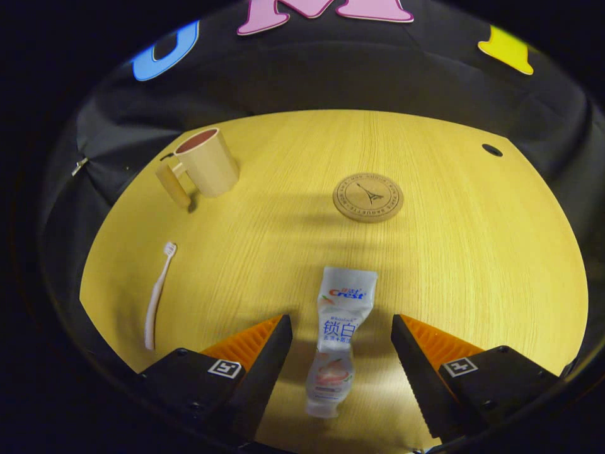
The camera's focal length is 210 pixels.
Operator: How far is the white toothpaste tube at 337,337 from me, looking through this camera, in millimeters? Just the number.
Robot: 124
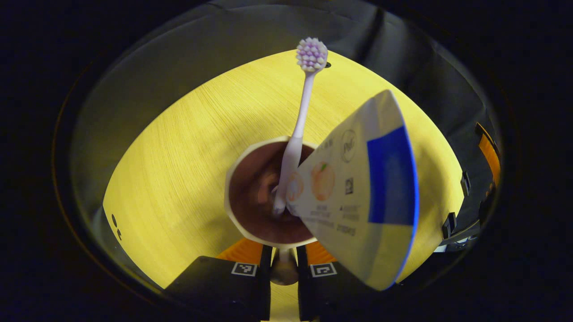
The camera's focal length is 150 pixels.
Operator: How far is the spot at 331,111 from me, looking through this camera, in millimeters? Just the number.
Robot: 229
